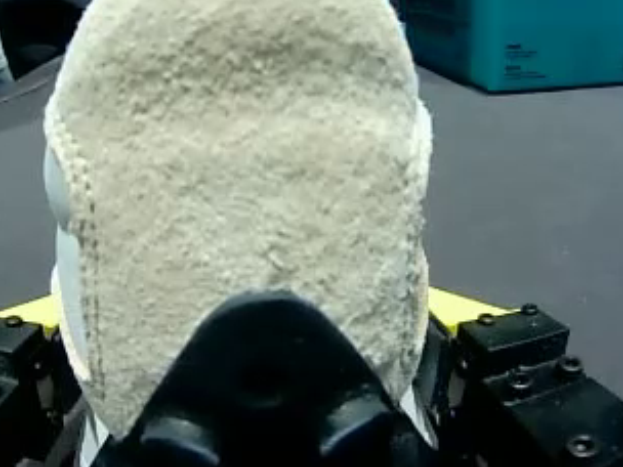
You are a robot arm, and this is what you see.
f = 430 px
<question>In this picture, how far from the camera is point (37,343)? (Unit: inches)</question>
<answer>~2.9 inches</answer>
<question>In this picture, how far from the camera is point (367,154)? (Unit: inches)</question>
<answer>~2.5 inches</answer>
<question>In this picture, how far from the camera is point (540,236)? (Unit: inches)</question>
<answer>~7.6 inches</answer>
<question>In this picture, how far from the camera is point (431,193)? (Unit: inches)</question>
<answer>~9.3 inches</answer>
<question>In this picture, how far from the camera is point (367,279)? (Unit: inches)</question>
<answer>~2.7 inches</answer>
